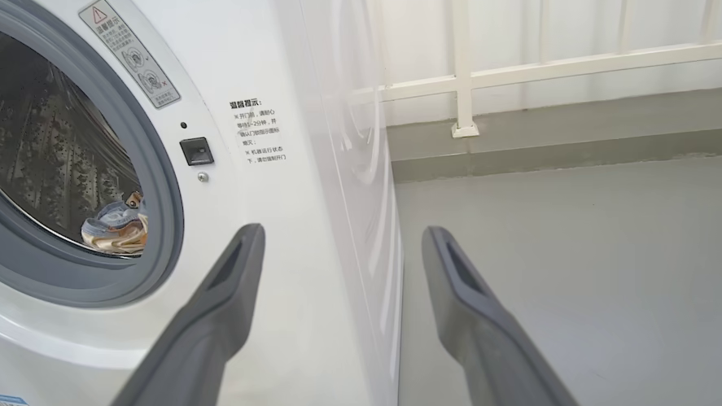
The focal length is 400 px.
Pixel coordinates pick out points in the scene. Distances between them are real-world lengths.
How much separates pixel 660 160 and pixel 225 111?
1057mm

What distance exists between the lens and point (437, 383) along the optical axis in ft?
1.95

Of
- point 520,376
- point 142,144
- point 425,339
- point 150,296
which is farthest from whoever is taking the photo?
point 425,339

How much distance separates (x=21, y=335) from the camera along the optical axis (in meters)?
0.45

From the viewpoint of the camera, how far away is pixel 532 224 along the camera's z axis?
859 mm

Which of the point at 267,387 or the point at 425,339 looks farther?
the point at 425,339

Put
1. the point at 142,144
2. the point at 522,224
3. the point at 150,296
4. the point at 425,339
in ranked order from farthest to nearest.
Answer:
the point at 522,224 → the point at 425,339 → the point at 150,296 → the point at 142,144

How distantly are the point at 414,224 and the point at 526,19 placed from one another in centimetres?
55.0

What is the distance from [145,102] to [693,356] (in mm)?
729

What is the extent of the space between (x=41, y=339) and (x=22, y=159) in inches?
10.10

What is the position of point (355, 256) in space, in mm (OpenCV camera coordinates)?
(-4, 48, 365)

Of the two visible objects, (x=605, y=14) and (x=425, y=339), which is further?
(x=605, y=14)

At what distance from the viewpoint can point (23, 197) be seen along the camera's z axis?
476 millimetres

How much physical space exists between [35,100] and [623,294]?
976 mm

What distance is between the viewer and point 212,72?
0.24 m

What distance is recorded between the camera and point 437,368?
0.61 m

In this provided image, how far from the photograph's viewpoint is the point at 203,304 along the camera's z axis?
0.255 feet

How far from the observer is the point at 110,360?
44.6 centimetres

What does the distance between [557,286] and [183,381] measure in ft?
2.49

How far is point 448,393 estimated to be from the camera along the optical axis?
0.58 meters

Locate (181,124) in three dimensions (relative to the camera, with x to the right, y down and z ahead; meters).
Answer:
(-0.132, -0.058, 0.283)

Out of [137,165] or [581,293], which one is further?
[581,293]

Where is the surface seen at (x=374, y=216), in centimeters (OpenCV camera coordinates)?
(1.7, 1.6, 47.8)
